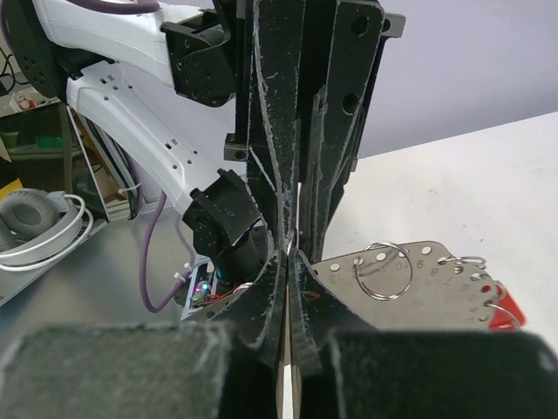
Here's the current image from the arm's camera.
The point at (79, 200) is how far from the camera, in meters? approximately 0.741 m
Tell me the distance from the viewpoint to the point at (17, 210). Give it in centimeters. approximately 74.7 cm
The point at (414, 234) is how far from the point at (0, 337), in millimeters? approximately 621 mm
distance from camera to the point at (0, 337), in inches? approximately 22.3 in
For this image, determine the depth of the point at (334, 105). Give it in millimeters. approximately 168 mm
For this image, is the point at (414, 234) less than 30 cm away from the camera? no
